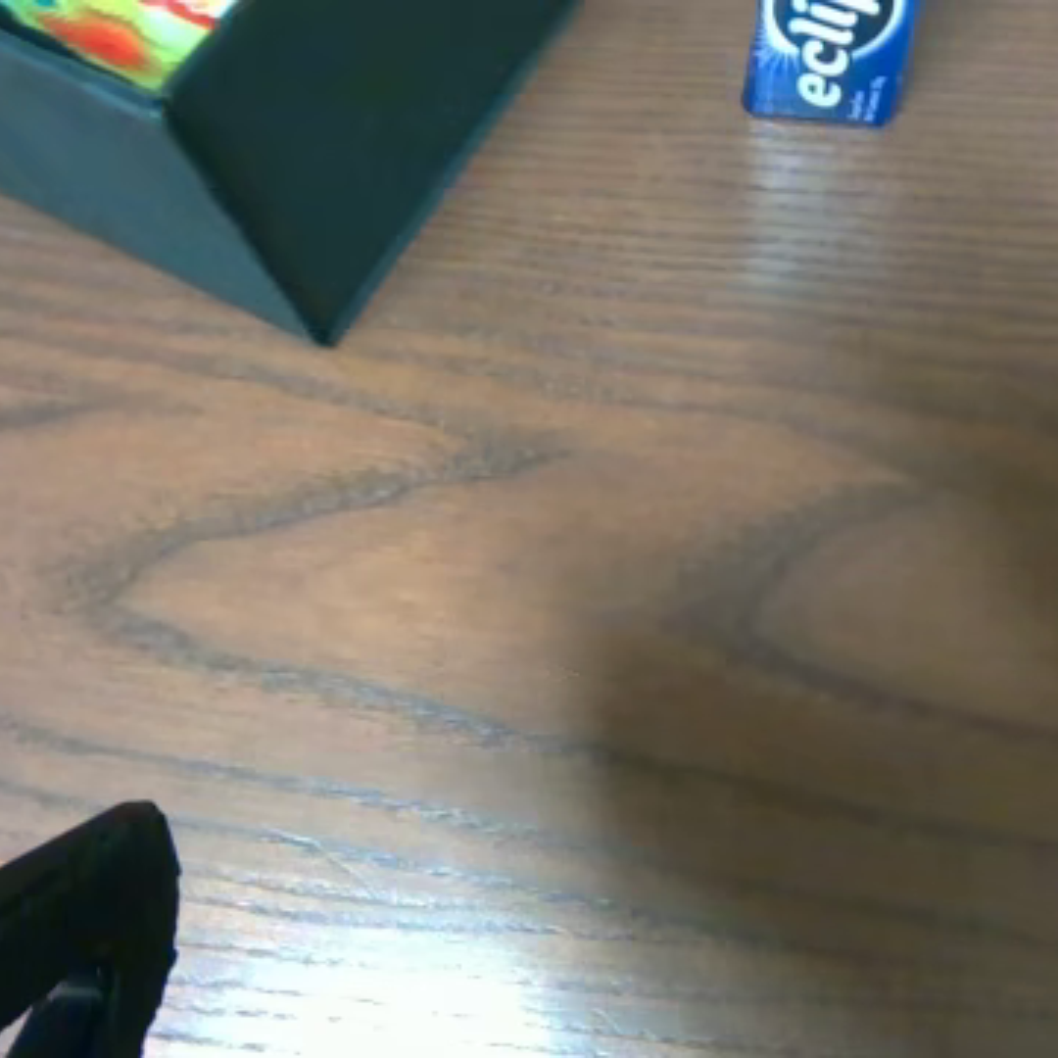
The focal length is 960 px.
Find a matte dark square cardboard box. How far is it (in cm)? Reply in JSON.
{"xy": [263, 177], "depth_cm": 18.3}
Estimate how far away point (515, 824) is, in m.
0.19
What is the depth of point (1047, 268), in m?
0.22
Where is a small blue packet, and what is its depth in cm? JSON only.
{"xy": [830, 48], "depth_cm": 22.4}
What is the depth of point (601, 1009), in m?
0.18
